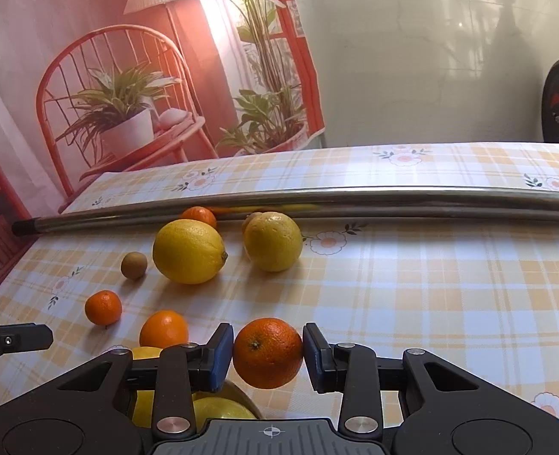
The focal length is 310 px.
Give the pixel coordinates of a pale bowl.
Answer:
(237, 393)

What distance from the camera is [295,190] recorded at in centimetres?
29.3

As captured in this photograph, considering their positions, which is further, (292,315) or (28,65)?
(28,65)

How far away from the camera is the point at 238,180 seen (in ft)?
1.317

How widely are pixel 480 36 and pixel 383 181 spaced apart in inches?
45.42

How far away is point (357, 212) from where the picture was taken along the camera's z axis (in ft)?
0.898

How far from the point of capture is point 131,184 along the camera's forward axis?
498mm

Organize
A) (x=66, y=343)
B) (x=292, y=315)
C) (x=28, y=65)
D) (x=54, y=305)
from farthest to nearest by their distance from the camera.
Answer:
(x=28, y=65) → (x=54, y=305) → (x=66, y=343) → (x=292, y=315)

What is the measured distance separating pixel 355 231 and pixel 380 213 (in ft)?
0.090

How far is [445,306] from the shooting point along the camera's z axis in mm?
193

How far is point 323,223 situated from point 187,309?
0.142 meters

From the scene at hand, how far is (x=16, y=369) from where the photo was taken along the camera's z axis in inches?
8.96

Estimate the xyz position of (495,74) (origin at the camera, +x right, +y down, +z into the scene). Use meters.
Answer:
(0.879, -0.647, 0.976)

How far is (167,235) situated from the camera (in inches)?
9.71

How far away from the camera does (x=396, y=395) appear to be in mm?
145

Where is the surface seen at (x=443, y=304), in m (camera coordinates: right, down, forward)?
(0.113, 0.050, 0.194)

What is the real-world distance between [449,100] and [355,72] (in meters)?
0.407

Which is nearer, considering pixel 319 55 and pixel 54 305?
pixel 54 305
